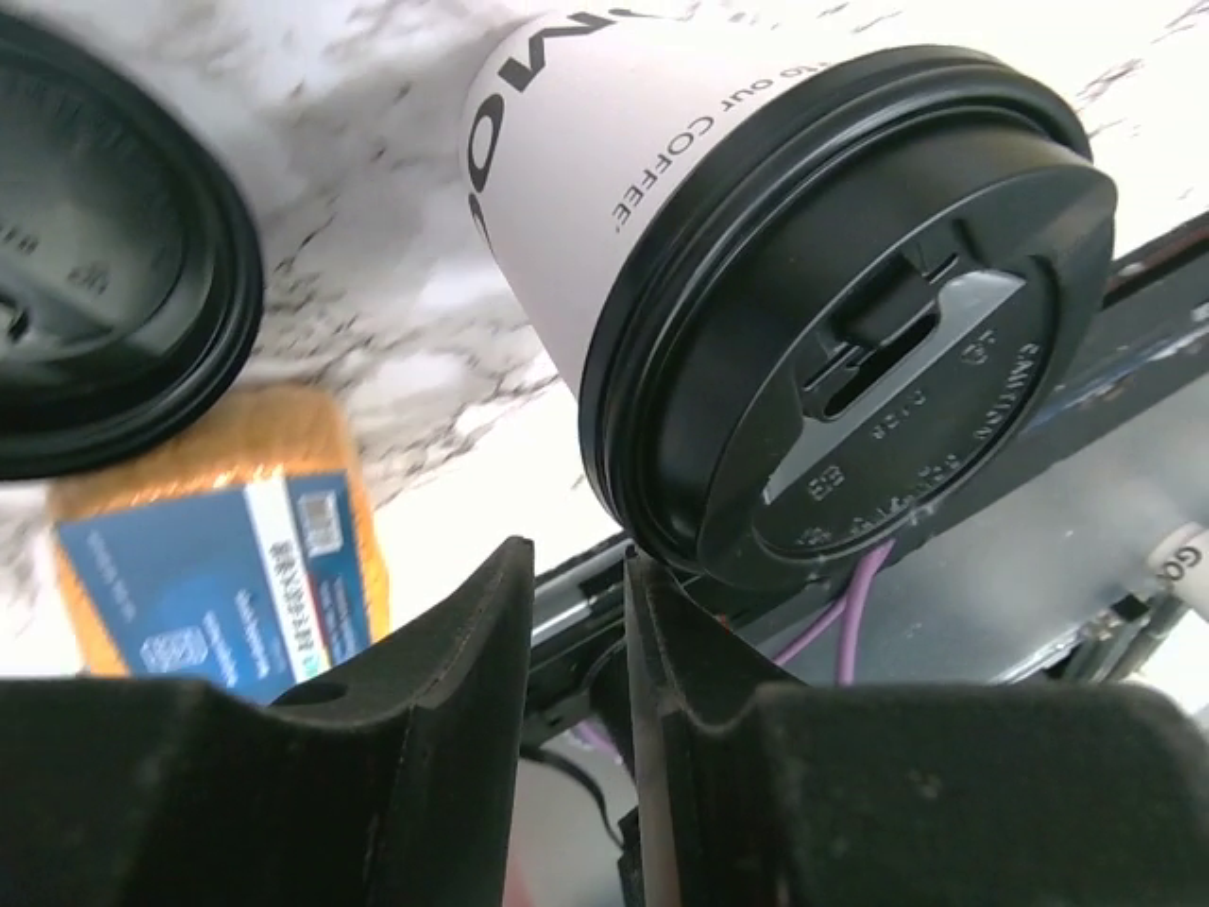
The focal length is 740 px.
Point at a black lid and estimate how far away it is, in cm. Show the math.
Location: (133, 284)
Endpoints: (131, 84), (131, 454)
Apparent size = 454 - 84 = 370 px
Actual size: about 7.8 cm
Depth = focal length * actual size / apparent size = 740 * 7.8 / 370 = 15.6 cm
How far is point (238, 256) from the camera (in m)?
0.16
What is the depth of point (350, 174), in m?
0.17
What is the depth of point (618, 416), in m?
0.10
